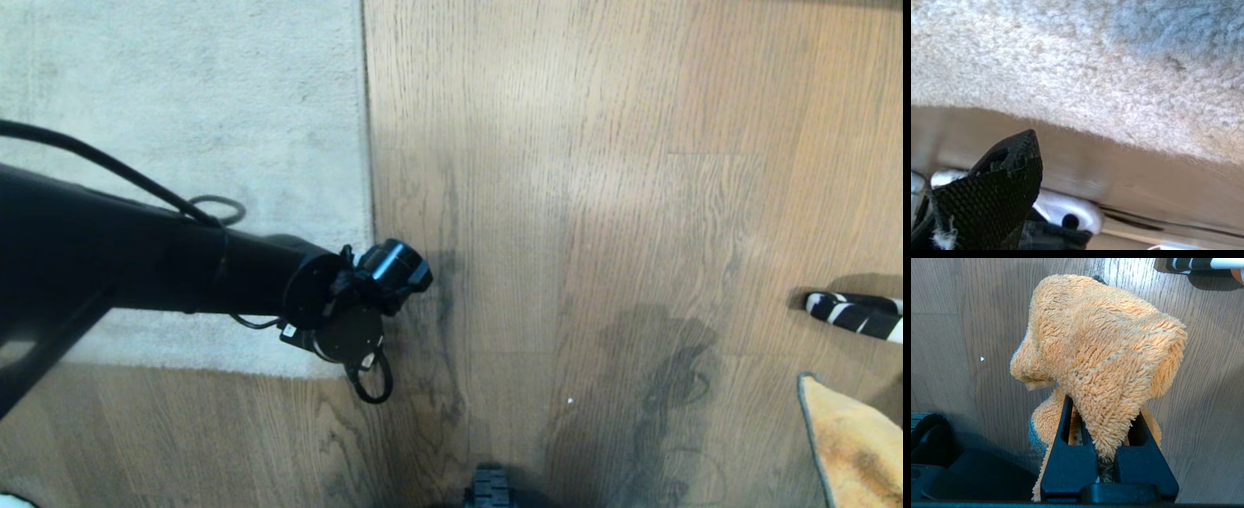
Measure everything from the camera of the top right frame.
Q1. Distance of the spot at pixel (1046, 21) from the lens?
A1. About 17 centimeters.

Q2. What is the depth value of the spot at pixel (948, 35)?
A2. About 22 centimeters.

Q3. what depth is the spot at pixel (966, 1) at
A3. About 18 centimeters.

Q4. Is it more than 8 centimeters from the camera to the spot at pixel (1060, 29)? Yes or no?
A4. Yes.

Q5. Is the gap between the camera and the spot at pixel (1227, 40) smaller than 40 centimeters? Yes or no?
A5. Yes.

